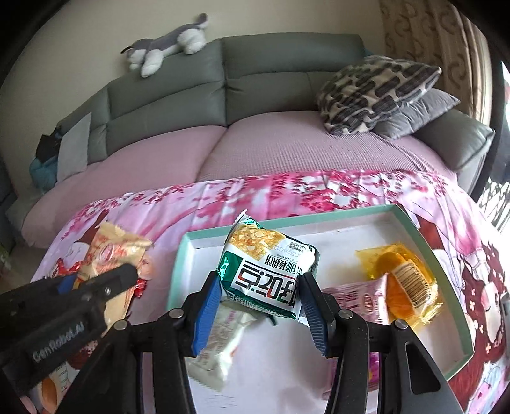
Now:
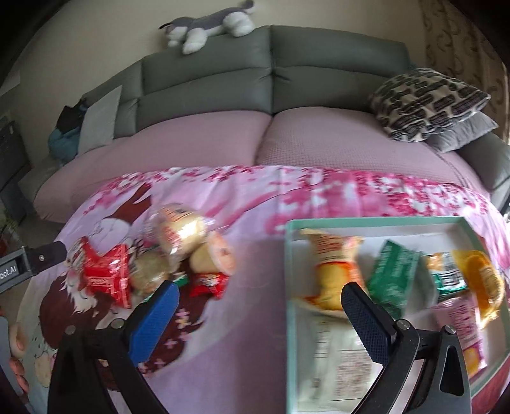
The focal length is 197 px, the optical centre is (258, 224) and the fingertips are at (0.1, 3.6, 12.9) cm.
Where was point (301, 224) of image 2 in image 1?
[193, 235]
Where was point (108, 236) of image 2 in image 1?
[76, 256]
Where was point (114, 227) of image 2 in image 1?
[81, 249]
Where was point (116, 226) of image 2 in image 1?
[82, 248]
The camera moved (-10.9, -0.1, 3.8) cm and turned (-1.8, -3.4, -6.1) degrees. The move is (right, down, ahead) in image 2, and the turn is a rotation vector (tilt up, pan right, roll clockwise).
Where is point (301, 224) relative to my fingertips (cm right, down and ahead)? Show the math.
In image 1: (193, 235)
Lens distortion: small
Without the rotation = (193, 235) rotated by (1.8, 3.4, 6.1) degrees = (205, 222)
Parallax in x = 205 - 301 = -96 px
Pixels from centre = 205 - 258 = -53 px
Depth = (focal length * move right - pixels from centre * move ahead) / parallax = (197 * (-10.9) - (-53) * 3.8) / (-96) = (-2147.3 - (-201.4)) / (-96) = -1945.9 / (-96) = 20.3 cm
Right of the camera = (x - centre x) * depth / focal length = (301 - 258) * 20.3 / 197 = 4.4 cm
Down from the camera = (y - centre y) * depth / focal length = (224 - 224) * 20.3 / 197 = 0.0 cm
Offset = (right, down, depth) - fingertips = (4.4, 0.0, 20.3) - (0.1, 3.6, 12.9) = (4.3, -3.6, 7.4) cm
Between the fingers? no
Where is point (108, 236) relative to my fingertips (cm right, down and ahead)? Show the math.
In image 1: (76, 256)
Lens distortion: too large to triangulate
Depth ≈ 23.8 cm
Right of the camera ≈ -23.2 cm
Down from the camera ≈ 1.8 cm
Offset = (right, down, depth) - fingertips = (-23.2, 1.8, 23.8) - (0.1, 3.6, 12.9) = (-23.3, -1.8, 10.9) cm
Between the fingers? no
